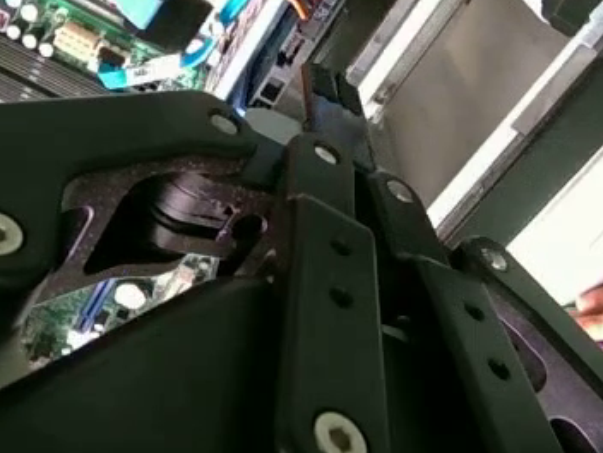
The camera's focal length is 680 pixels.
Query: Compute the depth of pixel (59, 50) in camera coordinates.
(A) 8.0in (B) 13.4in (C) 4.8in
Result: B
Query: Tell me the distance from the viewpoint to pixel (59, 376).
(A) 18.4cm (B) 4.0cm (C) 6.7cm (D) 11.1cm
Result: C
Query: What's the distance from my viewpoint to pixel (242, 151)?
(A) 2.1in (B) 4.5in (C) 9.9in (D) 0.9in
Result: B
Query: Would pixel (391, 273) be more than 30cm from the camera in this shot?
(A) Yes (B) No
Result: B
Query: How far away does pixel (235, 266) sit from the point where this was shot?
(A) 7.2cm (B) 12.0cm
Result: B
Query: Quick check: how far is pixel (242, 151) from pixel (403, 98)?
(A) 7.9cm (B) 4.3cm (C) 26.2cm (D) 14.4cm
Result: C
